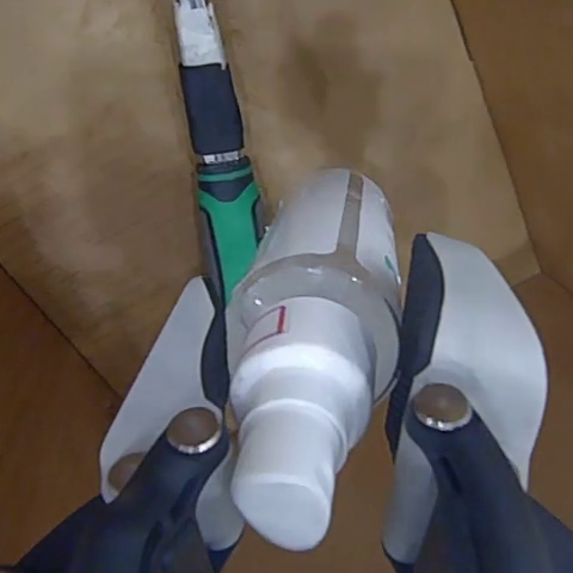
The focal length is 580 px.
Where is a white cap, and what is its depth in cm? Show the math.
Position in the image: (291, 447)
Opposite edges: (236, 462), (333, 483)
Apparent size = √((333 - 236)² + (483 - 462)²) = 99 px
True size ≈ 1.4 cm
Distance = focal length × true size / apparent size = 580 × 1.4 / 99 = 8.2 cm
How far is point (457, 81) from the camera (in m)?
0.25
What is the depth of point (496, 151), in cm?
26.5
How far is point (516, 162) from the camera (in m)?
0.26
